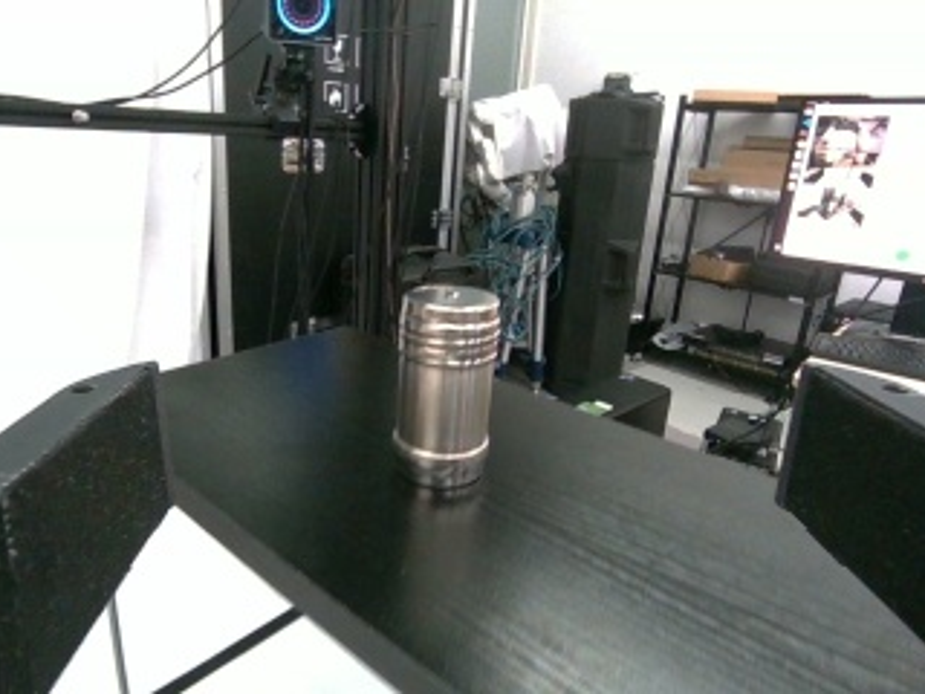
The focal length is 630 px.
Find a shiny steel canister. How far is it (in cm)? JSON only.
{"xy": [449, 313], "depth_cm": 24.4}
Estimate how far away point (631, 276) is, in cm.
244.3
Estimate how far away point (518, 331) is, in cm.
240.5
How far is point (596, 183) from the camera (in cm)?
230.3
